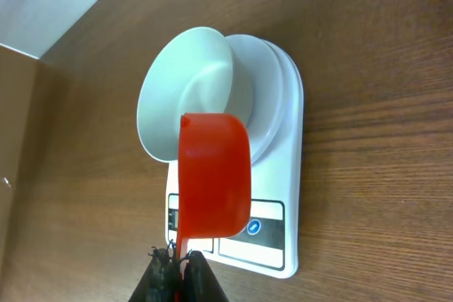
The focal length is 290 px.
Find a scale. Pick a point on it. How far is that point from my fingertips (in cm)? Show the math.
Where the fingertips would meet: at (183, 265), depth ≈ 9.5 cm
Scale: at (260, 250), depth ≈ 24.4 cm
Ahead = object depth − fingertip depth = 24.4 − 9.5 = 14.9 cm
Right of the fingertips ≈ 6.5 cm
Down from the fingertips ≈ 4.2 cm
Total distance = √(ahead² + right² + down²) = √(14.9² + 6.5² + 4.2²) = 16.8 cm
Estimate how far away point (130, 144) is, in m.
0.454
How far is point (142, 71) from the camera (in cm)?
46.7
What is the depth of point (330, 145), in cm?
23.4
